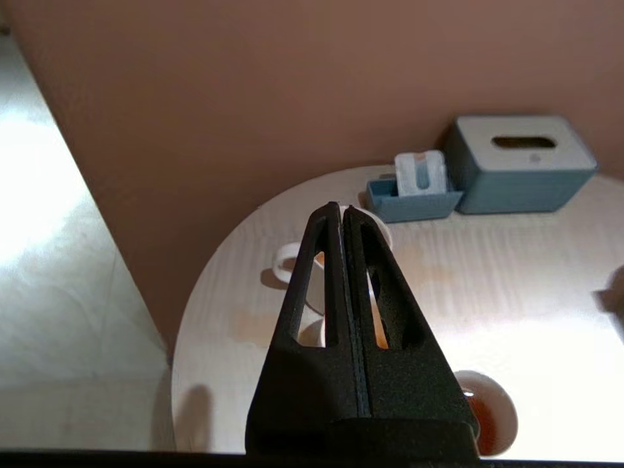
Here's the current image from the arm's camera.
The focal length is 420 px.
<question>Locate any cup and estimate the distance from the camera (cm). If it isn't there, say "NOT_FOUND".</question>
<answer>(493, 415), 36.9 centimetres</answer>
